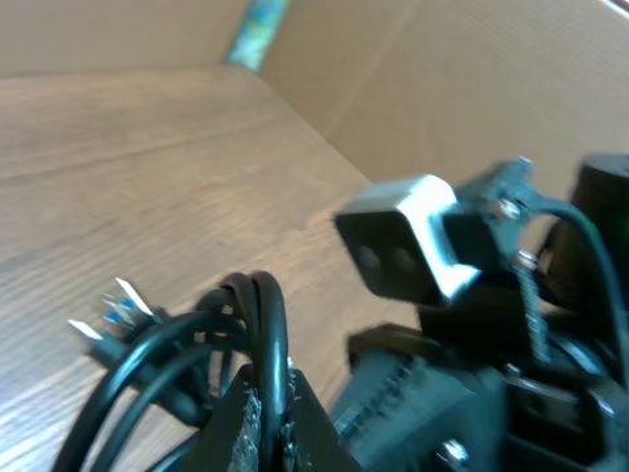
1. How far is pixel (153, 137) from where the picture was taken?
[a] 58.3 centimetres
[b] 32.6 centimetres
[a]
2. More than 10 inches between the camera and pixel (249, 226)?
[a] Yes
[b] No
[a]
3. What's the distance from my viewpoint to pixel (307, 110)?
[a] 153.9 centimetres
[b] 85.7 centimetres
[b]
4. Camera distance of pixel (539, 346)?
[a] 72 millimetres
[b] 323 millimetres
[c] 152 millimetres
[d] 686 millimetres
[c]
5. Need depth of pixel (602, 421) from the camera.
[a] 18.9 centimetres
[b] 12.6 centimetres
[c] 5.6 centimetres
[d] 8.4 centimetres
[b]
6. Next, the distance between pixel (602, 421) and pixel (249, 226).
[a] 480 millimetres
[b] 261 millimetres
[a]
